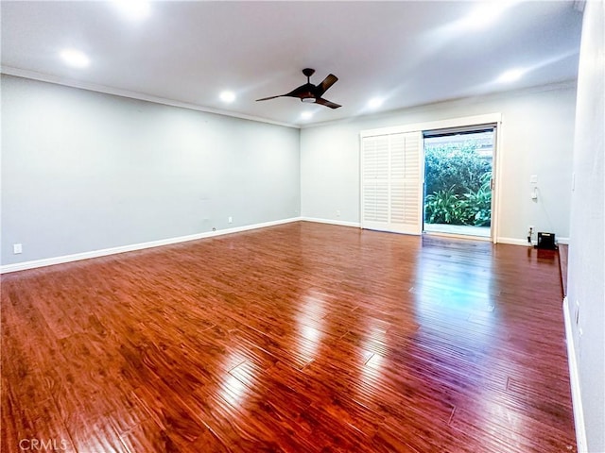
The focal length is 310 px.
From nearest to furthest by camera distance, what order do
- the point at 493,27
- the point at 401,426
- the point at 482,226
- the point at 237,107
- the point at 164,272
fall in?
the point at 401,426 → the point at 493,27 → the point at 164,272 → the point at 237,107 → the point at 482,226

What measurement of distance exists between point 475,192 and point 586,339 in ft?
22.5

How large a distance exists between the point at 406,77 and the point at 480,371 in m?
3.96

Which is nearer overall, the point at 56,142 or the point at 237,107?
the point at 56,142

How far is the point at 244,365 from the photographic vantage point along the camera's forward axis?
6.55 ft

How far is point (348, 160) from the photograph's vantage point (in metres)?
7.48

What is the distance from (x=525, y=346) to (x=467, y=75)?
381 cm

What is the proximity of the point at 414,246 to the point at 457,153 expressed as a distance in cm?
369

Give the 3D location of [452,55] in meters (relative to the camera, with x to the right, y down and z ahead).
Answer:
(1.78, -2.04, 3.63)

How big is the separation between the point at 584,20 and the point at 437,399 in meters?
3.12

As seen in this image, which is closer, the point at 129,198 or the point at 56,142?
the point at 56,142

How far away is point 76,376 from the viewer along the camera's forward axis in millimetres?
1927

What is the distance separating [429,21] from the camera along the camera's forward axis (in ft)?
9.33

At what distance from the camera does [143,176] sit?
538 cm

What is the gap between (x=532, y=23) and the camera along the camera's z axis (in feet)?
9.51

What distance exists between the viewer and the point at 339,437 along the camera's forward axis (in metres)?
1.44

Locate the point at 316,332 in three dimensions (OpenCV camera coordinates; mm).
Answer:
(108, 841, 2418)

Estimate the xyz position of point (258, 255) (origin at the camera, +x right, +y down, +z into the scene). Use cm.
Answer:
(-70, 46, 486)

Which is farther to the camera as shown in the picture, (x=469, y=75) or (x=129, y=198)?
(x=129, y=198)

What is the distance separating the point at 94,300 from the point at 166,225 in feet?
9.22

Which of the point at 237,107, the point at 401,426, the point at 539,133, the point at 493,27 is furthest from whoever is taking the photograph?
the point at 237,107

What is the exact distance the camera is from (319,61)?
148 inches

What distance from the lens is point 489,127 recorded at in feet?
18.1
